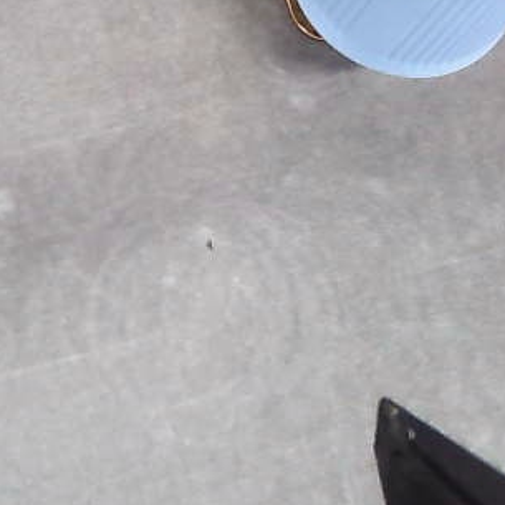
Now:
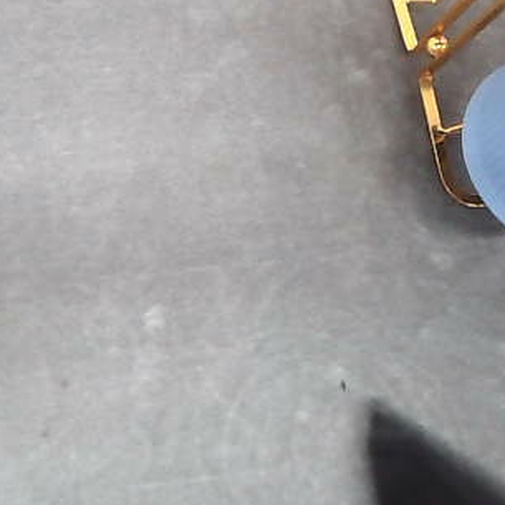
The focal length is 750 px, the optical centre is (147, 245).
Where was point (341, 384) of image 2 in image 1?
[208, 244]
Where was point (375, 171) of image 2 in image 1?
[225, 15]
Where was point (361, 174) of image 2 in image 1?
[211, 20]
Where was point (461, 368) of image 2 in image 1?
[329, 210]
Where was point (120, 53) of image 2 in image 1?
out of view
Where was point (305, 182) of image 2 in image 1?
[151, 37]
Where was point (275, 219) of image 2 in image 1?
[122, 80]
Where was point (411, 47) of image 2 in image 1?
out of view
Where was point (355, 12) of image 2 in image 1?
out of view
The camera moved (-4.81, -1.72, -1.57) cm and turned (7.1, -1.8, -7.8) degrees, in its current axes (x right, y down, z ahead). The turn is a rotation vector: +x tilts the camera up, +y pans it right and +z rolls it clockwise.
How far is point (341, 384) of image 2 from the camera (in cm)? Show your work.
Match in image 1: (208, 244)
Lens distortion: small
Corrected for the turn = (208, 244) rotated by (-7.1, 1.8, 7.8) degrees = (226, 347)
Parallax in x = 226 − 341 = -115 px
Pixels from centre = 226 − 147 = 79 px
Depth = (focal length × move right − pixels from centre × move ahead) / parallax = (750 × (-4.81) − 79 × (-1.57)) / (-115) = (-3607.5 − (-124.03)) / (-115) = -3483.47 / (-115) = 30.3 cm
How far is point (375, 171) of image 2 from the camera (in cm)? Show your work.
Match in image 1: (225, 15)
Lens distortion: small
Corrected for the turn = (225, 15) rotated by (-7.1, 1.8, 7.8) degrees = (270, 126)
Parallax in x = 270 − 375 = -105 px
Pixels from centre = 270 − 147 = 123 px
Depth = (focal length × move right − pixels from centre × move ahead) / parallax = (750 × (-4.81) − 123 × (-1.57)) / (-105) = (-3607.5 − (-193.11)) / (-105) = -3414.39 / (-105) = 32.5 cm
